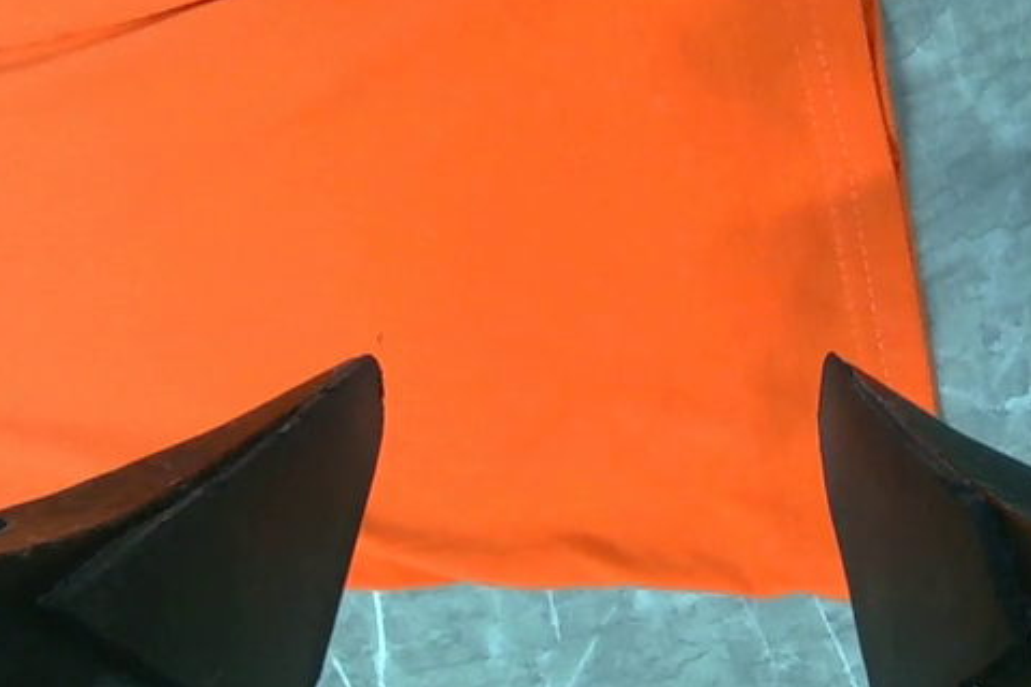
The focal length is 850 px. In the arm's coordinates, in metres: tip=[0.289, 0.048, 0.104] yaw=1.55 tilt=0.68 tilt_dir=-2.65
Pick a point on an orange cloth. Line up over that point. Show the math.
Orange cloth: at (463, 74)
Going straight down, the gripper lands at: (733, 250)
Error right in the picture ≈ -0.081 m
Error up in the picture ≈ 0.045 m
Picture right, in the arm's axes = (cos(yaw), sin(yaw)) = (cos(1.55), sin(1.55)) = (0.021, 1.000)
Picture up, in the arm's axes = (-sin(yaw), cos(yaw)) = (-1.000, 0.021)
Move = error right · picture right + error up · picture up = -0.081 · (0.021, 1.000) + 0.045 · (-1.000, 0.021) = (-0.047, -0.080) m
New position = tip + move = (0.289, 0.048) + (-0.047, -0.080) = (0.242, -0.032) m
Distance to move = √((-0.047)² + (-0.080)²) = 0.093 m
Lined up before moving (within 0.02 m)? 0.093 ≥ 0.02, so no
